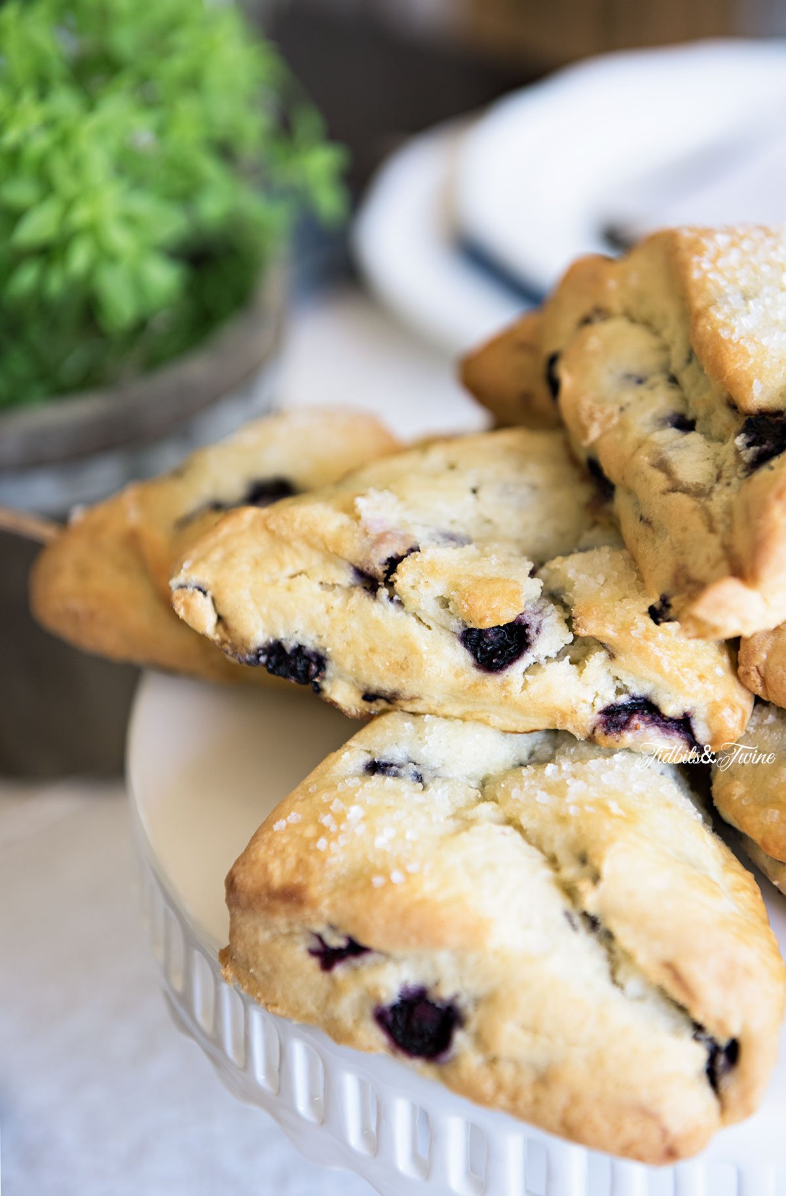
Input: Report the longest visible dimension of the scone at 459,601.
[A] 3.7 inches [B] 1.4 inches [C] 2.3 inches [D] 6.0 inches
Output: A
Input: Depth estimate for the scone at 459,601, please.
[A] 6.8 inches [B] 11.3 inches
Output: B
